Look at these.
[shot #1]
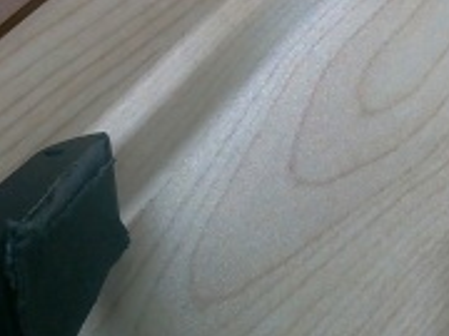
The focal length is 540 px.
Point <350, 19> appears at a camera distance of 126 mm.
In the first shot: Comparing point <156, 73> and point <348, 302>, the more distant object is point <156, 73>.
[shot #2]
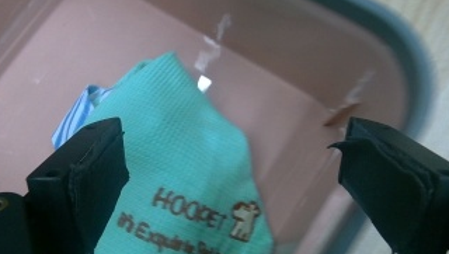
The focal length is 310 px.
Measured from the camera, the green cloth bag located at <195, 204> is 151 mm away.
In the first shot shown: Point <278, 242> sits 105 mm from the camera.
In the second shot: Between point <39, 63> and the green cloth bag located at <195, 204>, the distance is 171 mm.
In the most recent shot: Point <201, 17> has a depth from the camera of 212 mm.
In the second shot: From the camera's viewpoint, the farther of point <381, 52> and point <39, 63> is point <39, 63>.
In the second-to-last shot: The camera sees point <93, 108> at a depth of 123 mm.
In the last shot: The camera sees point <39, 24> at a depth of 236 mm.
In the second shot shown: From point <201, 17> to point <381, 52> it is 123 mm.
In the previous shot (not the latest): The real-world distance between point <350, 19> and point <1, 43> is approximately 82 mm.
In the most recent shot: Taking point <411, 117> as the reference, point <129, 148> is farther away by 34 mm.
